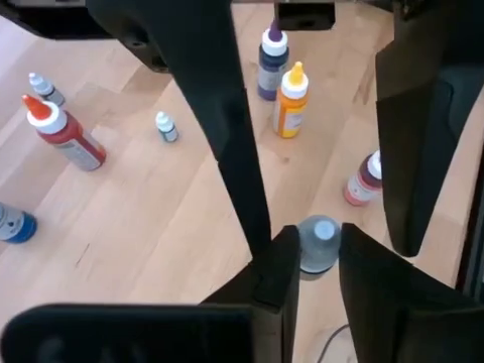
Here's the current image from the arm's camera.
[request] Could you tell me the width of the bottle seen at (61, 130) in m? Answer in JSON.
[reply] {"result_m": 0.032}
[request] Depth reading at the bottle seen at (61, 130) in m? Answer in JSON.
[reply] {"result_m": 0.305}
